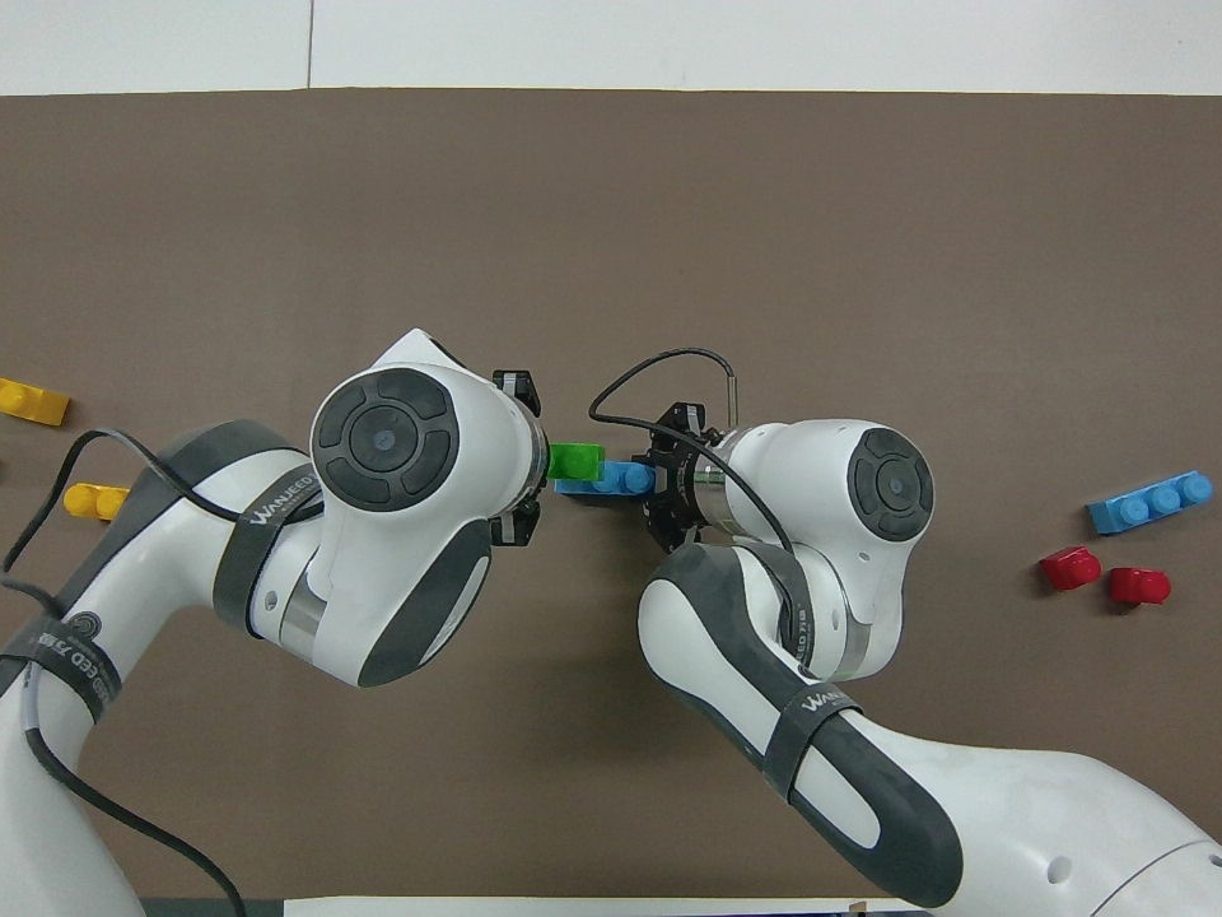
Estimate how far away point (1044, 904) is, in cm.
37.9
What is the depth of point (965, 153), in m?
0.894
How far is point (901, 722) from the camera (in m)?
0.835
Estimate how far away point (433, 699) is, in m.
0.836
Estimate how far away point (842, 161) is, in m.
0.893
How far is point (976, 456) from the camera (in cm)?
85.8
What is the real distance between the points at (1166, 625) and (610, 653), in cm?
53.7
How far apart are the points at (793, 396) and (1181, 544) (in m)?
0.402
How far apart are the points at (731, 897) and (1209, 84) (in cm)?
94.5
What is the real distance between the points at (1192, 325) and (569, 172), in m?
0.648
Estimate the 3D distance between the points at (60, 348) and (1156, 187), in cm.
111.8
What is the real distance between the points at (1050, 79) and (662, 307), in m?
0.470
